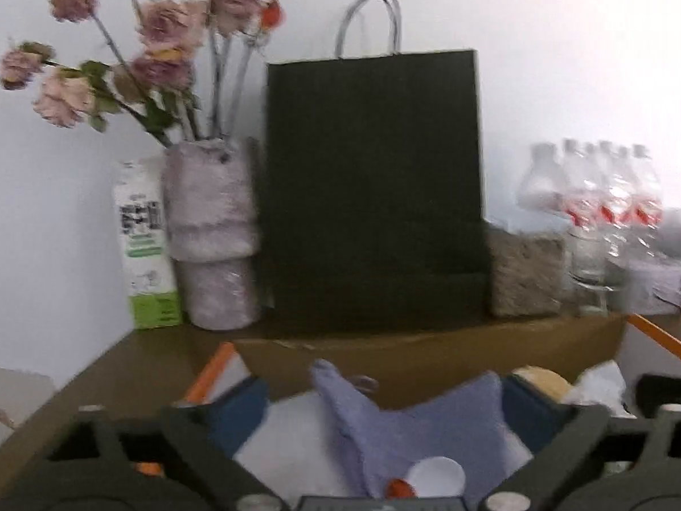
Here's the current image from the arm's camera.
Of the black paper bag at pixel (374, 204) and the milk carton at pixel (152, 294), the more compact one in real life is the milk carton.
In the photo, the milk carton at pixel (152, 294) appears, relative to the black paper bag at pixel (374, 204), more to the left.
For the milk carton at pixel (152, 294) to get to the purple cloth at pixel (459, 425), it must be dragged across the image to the right.
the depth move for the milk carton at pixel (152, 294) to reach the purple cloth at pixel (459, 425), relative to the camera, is closer
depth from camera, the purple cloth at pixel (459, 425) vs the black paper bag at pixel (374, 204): closer
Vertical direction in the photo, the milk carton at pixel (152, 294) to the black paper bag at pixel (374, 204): up.
